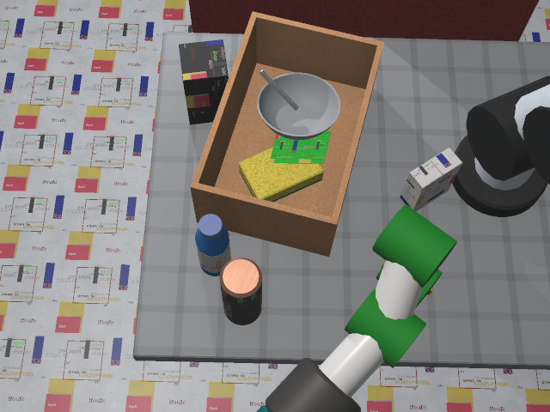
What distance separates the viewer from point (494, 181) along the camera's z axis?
1113mm

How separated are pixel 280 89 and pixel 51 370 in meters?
1.05

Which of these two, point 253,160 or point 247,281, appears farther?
point 253,160

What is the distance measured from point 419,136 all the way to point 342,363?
22.88 inches

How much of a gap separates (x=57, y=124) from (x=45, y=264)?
0.40 metres

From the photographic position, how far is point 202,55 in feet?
3.63

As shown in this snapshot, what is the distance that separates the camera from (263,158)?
1.14 meters

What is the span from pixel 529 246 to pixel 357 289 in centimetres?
26.4

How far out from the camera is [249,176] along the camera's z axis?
1130mm

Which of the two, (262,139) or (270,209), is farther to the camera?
(262,139)

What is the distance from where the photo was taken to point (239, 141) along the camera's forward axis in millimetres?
1187

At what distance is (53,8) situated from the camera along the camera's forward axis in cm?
226.5

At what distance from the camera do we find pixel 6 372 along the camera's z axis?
5.993 feet

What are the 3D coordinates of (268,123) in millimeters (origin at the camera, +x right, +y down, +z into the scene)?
(-9, -120, 1116)

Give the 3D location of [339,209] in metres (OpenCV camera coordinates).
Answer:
(0.085, 0.005, 1.015)

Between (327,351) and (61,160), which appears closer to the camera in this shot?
(327,351)

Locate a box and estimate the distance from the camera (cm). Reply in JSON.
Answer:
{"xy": [430, 179], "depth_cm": 106.6}

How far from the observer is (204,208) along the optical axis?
1077mm
